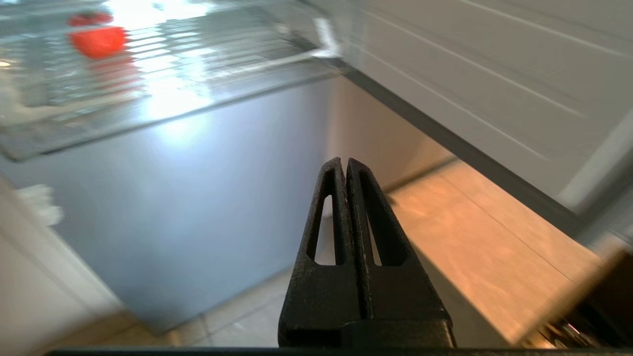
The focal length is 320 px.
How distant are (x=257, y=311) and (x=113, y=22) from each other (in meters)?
0.890

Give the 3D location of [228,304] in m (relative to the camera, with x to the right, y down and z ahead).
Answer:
(-0.300, 0.425, 1.073)

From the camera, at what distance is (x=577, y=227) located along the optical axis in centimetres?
32.3

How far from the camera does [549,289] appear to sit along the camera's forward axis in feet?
3.631

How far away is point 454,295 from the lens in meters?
1.099

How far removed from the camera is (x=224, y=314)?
105.3cm

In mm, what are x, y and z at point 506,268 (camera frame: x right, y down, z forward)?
(696, 330, 1165)

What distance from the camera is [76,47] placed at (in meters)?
0.508

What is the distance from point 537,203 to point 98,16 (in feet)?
2.291

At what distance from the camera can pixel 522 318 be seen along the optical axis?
104.3 cm

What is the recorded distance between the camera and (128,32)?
0.548 meters

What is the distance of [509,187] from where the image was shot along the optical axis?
0.369 metres

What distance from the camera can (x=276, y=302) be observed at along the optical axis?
1.073 m

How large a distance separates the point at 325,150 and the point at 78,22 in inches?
23.08

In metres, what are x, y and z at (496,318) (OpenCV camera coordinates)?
(0.591, 0.462, 1.041)
